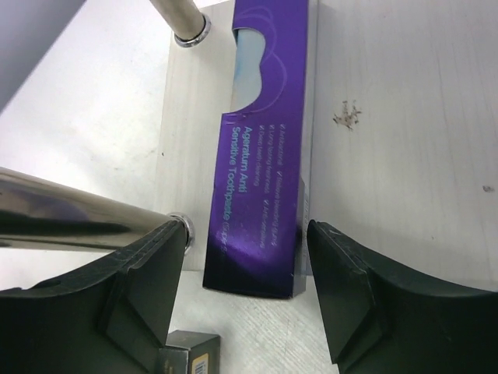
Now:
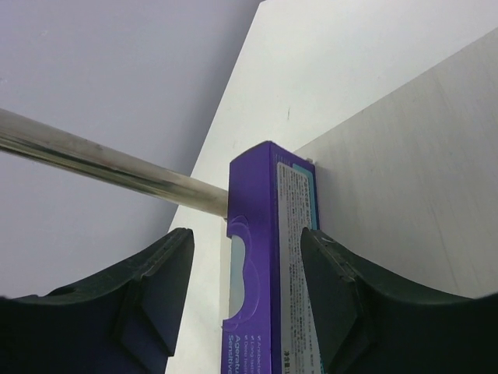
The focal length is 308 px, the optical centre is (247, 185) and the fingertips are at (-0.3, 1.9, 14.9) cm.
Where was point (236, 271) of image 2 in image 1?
[248, 65]
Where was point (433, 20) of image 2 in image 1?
out of view
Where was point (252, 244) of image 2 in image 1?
[277, 38]
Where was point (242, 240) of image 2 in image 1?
[260, 33]
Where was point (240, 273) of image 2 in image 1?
[255, 67]
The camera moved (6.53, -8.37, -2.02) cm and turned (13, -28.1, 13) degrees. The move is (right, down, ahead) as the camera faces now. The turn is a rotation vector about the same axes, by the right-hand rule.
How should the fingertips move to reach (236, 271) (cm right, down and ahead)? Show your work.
Match in image 1: (248, 65)
Lens distortion: small
With the camera's turn undone = (248, 65) rotated by (-13, 28.1, -13) degrees = (384, 117)
Parallax in y = 117 - 271 = -154 px
Pixels from centre = 117 - 185 = -68 px
Depth = (focal length * move down - pixels from centre * move ahead) / parallax = (308 * (-8.37) - (-68) * (-2.02)) / (-154) = (-2577.96 - 137.36) / (-154) = -2715.32 / (-154) = 17.6 cm
Right of the camera = (x - centre x) * depth / focal length = (236 - 247) * 17.6 / 308 = -0.6 cm
Down from the camera = (y - centre y) * depth / focal length = (271 - 185) * 17.6 / 308 = 4.9 cm
From the fingertips = (right, down, depth) - fingertips = (-0.6, 4.9, 17.6) - (-0.3, 1.9, 14.9) = (-0.3, 3.0, 2.7) cm
Between the fingers? no
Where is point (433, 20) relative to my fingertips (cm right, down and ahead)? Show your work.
Match in image 1: out of view, so can't triangulate
Estimated depth ~ 25.0 cm
Right of the camera ~ 15.4 cm
Down from the camera ~ -13.6 cm
From the fingertips = (right, down, depth) - fingertips = (15.4, -13.6, 25.0) - (-0.3, 1.9, 14.9) = (15.7, -15.5, 10.1) cm
Between the fingers? no
